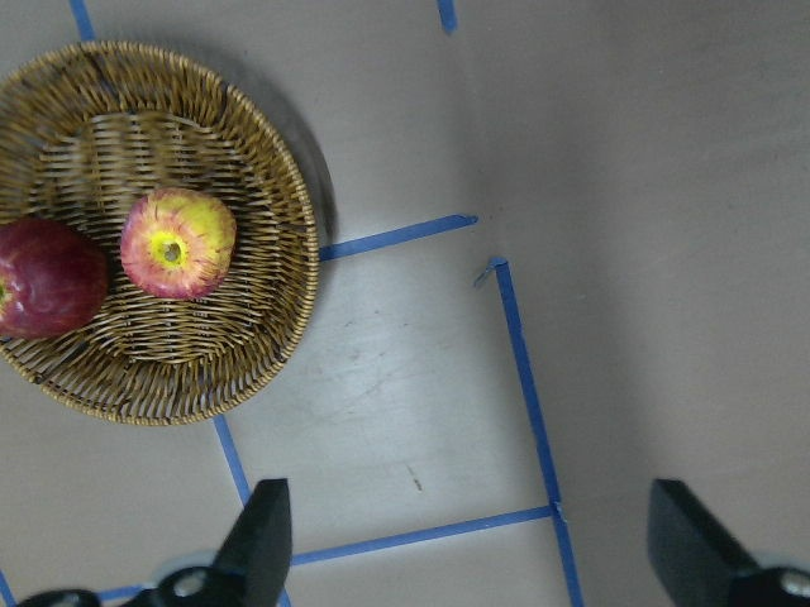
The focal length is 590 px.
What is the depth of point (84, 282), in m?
0.341
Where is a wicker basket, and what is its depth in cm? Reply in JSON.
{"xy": [108, 123], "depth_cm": 33.9}
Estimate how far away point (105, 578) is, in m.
0.400
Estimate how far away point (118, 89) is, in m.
0.330
